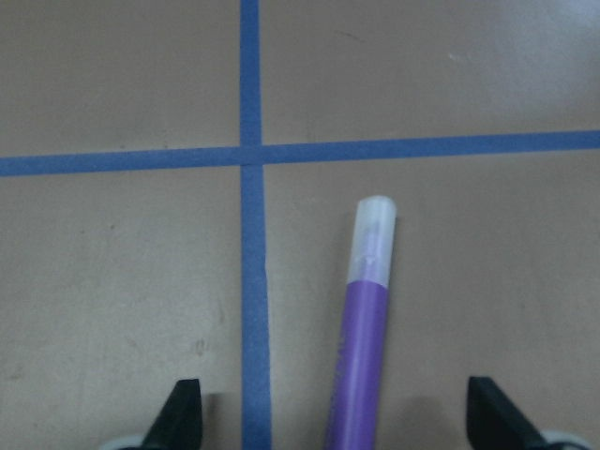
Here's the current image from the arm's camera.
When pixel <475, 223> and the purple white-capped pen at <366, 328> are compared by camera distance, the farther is pixel <475, 223>.
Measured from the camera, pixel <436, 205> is 18 cm away.
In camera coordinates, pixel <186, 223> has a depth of 18 cm.
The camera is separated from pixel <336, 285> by 17 cm.
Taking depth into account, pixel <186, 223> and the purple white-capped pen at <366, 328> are 8 cm apart.
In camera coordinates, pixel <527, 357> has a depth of 16 cm.
